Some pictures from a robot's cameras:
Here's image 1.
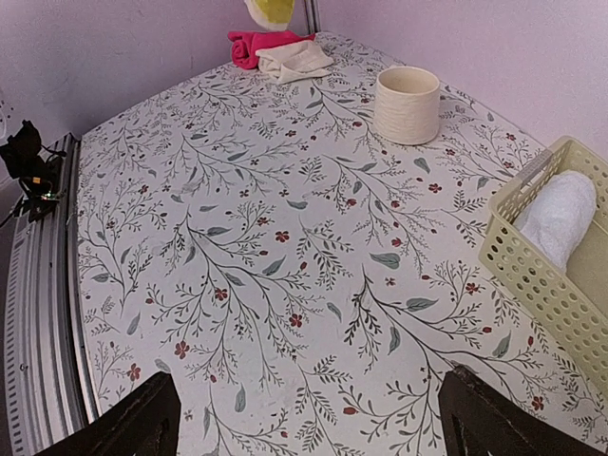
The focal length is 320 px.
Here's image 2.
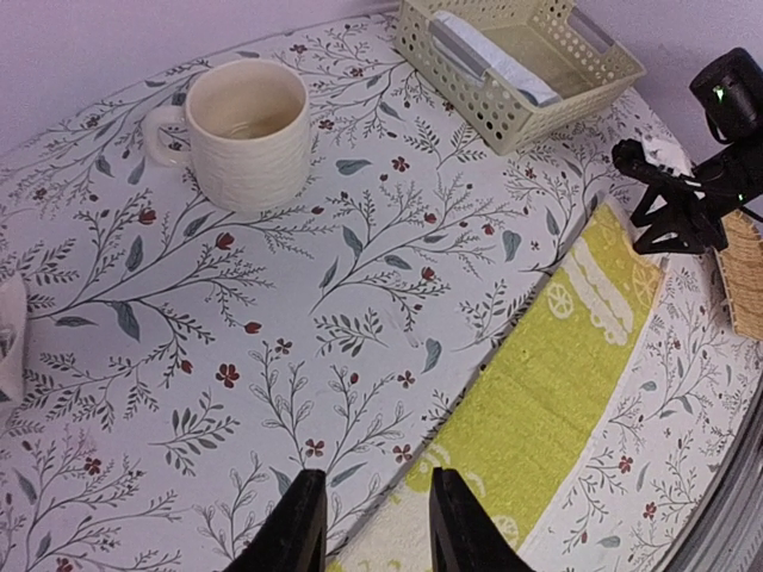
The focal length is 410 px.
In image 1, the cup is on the right.
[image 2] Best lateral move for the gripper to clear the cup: right.
